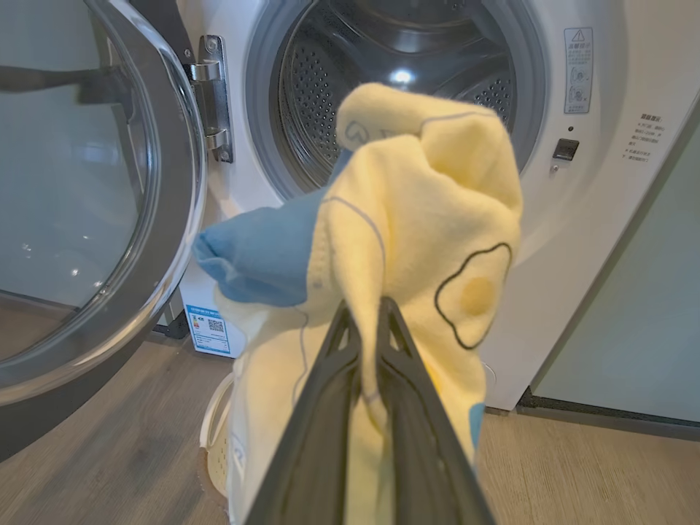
Tell me which of point column 165, row 214 and point column 532, row 196 is more distant from the lens.

Point column 532, row 196

How far is point column 165, row 214 to the garment near column 427, row 218 in millimeters?

312 mm

Between the garment near column 427, row 218 and the open door near column 184, row 181, which is nearer the lens?

The garment

Depth reading at point column 254, row 284 in millimeters?

117 mm

